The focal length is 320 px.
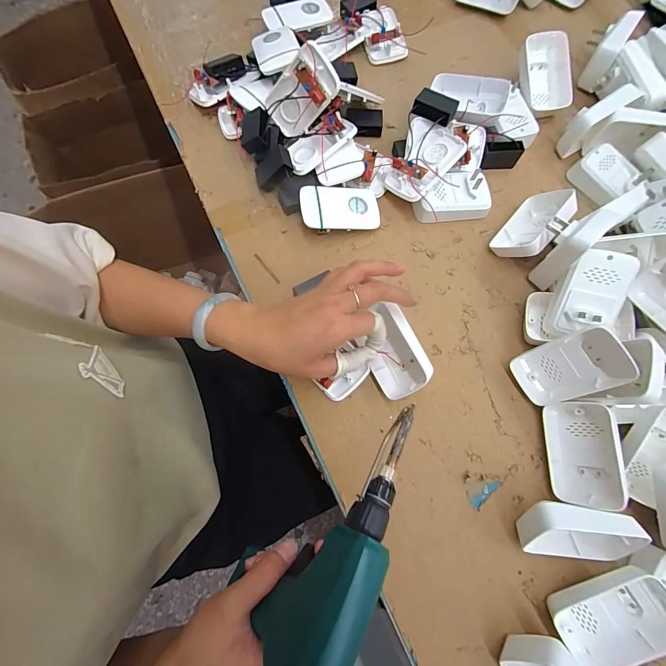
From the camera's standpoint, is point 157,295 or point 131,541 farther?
point 157,295

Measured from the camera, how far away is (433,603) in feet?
0.984

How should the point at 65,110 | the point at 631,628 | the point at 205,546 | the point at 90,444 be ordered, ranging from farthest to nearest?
the point at 65,110, the point at 205,546, the point at 631,628, the point at 90,444

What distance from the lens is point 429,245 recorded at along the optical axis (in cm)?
40.0

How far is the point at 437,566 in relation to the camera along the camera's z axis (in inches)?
12.23

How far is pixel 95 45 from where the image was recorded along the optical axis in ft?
3.328

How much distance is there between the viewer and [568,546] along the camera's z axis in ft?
1.010

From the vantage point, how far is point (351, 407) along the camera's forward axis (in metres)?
0.347

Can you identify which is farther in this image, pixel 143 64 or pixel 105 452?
pixel 143 64

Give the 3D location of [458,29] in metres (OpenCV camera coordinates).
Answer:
(0.193, -0.467, 0.499)

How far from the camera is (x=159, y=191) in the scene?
874mm

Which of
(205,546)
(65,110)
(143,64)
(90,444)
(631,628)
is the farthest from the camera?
(65,110)

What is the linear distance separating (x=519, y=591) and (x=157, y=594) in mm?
447

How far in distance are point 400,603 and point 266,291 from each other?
345 millimetres

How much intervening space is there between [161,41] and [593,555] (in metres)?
0.831

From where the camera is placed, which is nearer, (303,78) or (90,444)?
(90,444)

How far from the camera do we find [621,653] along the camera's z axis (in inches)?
10.73

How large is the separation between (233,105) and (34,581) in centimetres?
50.0

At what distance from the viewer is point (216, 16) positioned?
1.623 ft

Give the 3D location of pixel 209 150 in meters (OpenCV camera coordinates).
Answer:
(-0.164, -0.241, 0.430)

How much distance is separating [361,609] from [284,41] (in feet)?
1.938

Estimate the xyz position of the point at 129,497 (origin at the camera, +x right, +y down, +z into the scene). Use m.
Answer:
(-0.150, 0.122, 0.236)

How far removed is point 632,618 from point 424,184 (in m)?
0.469
